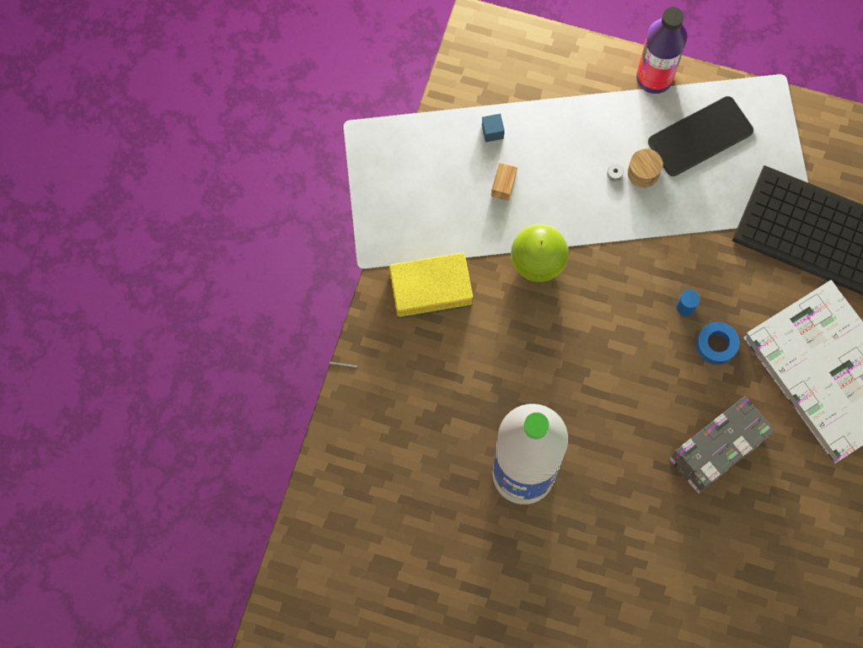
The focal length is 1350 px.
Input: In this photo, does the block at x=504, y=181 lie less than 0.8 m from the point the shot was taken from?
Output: Nope
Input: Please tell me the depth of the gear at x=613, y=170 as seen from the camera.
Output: About 2.04 m
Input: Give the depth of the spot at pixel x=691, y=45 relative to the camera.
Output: About 3.01 m
